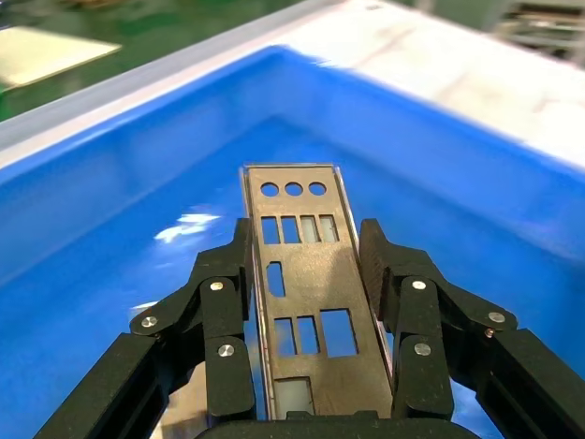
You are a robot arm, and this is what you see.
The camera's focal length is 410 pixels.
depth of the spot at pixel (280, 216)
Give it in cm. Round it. 18 cm
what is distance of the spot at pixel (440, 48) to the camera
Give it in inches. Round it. 22 in
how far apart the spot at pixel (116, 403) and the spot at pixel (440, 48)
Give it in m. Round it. 0.59 m
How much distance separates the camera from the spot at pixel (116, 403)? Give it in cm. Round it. 8 cm
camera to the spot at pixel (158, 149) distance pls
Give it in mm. 293 mm
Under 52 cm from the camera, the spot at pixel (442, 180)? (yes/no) Yes
